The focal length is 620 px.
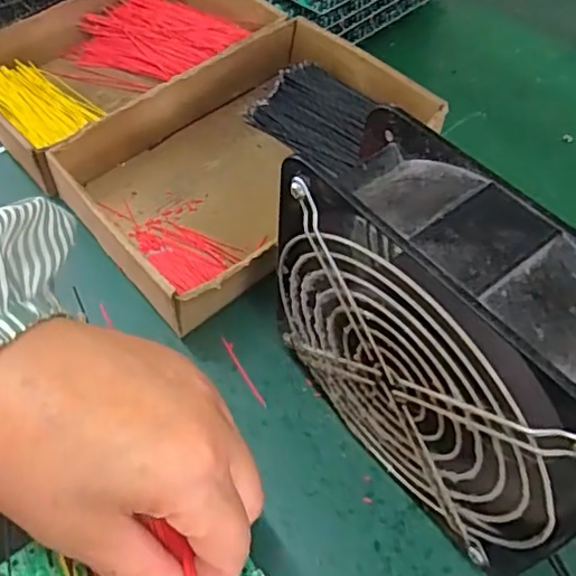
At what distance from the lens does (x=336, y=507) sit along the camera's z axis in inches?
12.70

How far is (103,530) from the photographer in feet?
0.654

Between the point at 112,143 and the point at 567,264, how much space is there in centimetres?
30.0

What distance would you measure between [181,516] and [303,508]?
132 millimetres

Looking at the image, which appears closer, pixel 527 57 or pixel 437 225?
pixel 437 225

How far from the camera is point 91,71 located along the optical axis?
49.0 cm

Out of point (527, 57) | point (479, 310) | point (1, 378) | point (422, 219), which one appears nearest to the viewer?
point (1, 378)

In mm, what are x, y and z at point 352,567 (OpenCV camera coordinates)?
(25, 120, 309)

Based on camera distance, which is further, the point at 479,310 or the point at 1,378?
the point at 479,310

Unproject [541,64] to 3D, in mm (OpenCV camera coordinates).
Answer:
(206, -187, 521)

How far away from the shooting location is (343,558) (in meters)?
0.311

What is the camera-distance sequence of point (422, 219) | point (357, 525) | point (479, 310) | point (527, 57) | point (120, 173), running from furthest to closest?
point (527, 57) > point (120, 173) > point (357, 525) > point (422, 219) > point (479, 310)

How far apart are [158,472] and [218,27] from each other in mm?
391

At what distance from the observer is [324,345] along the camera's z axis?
30.4cm

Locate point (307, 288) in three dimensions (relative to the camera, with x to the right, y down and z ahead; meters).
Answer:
(0.007, -0.002, 0.288)

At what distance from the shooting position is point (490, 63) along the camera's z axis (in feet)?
1.678

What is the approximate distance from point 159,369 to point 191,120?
28.7 centimetres

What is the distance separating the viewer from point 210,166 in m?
0.434

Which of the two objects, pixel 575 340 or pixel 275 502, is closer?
pixel 575 340

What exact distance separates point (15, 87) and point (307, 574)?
0.384 meters

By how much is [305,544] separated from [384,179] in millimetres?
172

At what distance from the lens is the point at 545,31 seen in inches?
21.57

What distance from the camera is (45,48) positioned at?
19.06 inches
